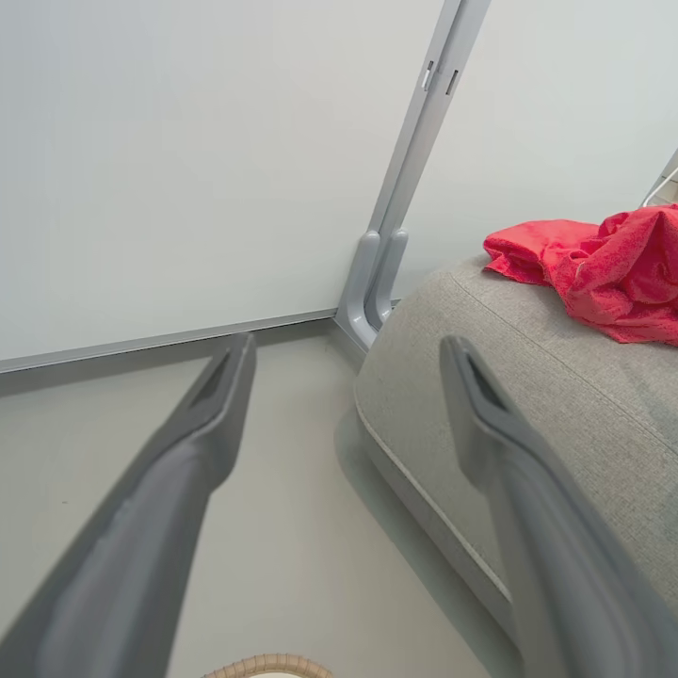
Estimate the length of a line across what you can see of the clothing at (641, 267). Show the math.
Real size ≈ 12.4 cm
Edge pixels: (612, 338), (668, 205)
Size in pixels = √((668 - 612)² + (338 - 205)²) = 144 px
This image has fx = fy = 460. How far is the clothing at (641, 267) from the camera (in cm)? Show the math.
Depth = focal length × real size / size in pixels = 460 × 12.4 / 144 = 39.6 cm
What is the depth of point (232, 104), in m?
0.515
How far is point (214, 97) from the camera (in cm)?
49.9
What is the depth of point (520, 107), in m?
0.787
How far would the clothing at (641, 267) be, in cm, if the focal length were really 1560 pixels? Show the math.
Depth = focal length × real size / size in pixels = 1560 × 12.4 / 144 = 134.3 cm
